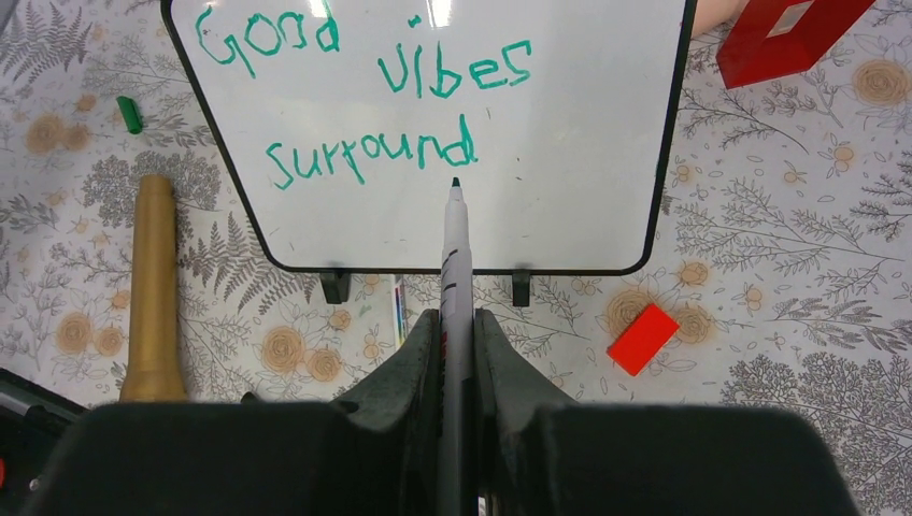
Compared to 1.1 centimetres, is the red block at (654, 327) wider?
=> Yes
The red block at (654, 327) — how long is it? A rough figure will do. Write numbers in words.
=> Five centimetres
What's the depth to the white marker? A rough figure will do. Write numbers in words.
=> Fourteen centimetres
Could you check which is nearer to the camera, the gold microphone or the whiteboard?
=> The whiteboard
